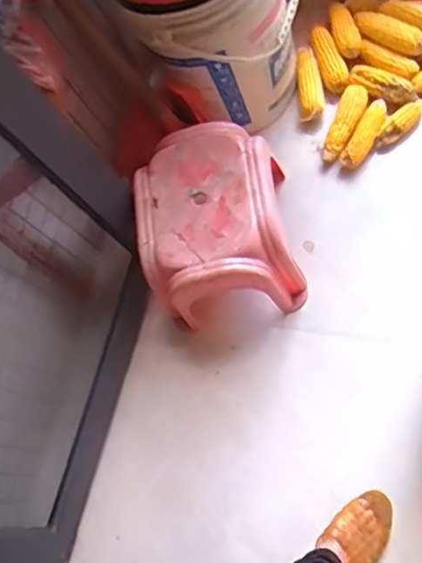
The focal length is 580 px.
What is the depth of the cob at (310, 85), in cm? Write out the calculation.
Opposite edges: (306, 46), (313, 122)
True size: about 17.4 cm
Apparent size = sqrt((313 - 306)^2 + (122 - 46)^2) = 76 px
Distance from the camera = focal length * true size / apparent size = 580 * 17.4 / 76 = 132.8 cm
